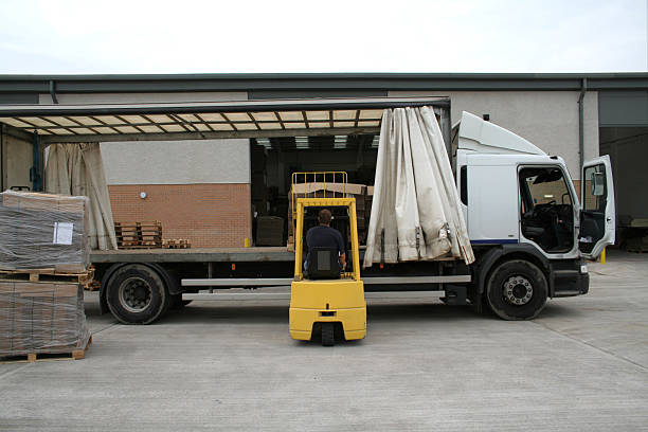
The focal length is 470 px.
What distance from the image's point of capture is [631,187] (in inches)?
1014

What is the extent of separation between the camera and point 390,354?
6027mm

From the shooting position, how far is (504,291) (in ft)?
25.5

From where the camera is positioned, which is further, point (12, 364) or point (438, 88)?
point (438, 88)

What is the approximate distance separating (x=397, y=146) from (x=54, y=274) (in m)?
5.19

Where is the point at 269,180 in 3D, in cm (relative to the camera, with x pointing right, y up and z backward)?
(-290, 189, -2514)

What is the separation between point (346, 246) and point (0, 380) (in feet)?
16.2

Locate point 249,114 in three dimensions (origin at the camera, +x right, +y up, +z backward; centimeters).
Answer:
(-137, 186, -866)

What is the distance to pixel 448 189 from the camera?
7.35 m

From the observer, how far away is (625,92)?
1798 centimetres

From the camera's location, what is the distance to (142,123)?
9.09m

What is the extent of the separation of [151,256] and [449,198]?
4956 mm

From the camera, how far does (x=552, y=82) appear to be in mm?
17641

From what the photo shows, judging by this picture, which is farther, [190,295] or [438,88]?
[438,88]

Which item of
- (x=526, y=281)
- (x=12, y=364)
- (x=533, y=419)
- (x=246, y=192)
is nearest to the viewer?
(x=533, y=419)

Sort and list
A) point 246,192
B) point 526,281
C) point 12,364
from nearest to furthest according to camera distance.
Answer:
point 12,364 → point 526,281 → point 246,192

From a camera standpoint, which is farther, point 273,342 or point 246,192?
point 246,192

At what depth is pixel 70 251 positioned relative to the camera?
5.96 m

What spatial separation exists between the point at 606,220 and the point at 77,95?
1732 cm

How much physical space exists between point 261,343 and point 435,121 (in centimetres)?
435

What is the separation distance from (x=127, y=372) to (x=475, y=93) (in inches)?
627

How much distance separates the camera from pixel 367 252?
7.35m

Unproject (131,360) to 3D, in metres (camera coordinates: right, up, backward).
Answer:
(-2.37, -1.79, -5.83)
